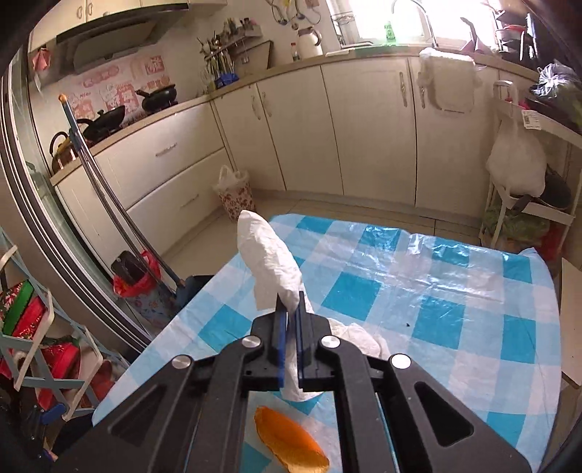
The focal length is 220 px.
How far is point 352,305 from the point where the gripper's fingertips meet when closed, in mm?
136

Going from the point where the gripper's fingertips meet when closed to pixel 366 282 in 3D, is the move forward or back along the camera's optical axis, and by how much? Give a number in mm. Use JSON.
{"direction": "forward", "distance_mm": 130}

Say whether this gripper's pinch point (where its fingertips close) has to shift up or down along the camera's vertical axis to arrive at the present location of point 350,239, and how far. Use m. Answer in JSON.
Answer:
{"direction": "up", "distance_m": 0.042}

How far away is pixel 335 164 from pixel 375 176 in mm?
213

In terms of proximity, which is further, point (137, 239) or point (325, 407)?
point (137, 239)

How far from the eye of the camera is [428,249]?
267 millimetres

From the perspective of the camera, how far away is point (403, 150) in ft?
2.67

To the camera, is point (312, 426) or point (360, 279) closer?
point (312, 426)

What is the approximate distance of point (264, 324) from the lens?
87mm

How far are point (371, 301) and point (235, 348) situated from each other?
204 millimetres

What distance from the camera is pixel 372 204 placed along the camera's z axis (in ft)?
3.57

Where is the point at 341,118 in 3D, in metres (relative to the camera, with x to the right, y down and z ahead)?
(0.228, -0.563, 0.878)

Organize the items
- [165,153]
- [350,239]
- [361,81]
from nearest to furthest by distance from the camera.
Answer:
[350,239] < [361,81] < [165,153]

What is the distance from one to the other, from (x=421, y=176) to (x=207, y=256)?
3.726ft

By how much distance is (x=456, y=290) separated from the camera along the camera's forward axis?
209 millimetres

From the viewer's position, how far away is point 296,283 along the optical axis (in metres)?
0.11

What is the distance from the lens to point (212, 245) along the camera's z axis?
3.988 ft

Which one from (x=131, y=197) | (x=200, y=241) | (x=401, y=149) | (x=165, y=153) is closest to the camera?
(x=401, y=149)

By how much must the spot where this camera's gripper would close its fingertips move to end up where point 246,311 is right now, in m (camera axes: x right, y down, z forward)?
(-0.056, 0.049, 0.138)

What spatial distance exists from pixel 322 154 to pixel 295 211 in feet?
1.21

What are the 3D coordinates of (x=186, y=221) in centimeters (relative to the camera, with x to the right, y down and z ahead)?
(-62.3, -13.1, 123.3)

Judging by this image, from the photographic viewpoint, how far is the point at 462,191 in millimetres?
743

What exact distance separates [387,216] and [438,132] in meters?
0.50

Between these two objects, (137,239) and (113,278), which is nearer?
(113,278)

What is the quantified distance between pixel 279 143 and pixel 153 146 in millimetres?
696

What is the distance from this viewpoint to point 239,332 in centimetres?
24.6

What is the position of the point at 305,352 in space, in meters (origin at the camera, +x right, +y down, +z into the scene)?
(0.005, 0.038, 0.071)
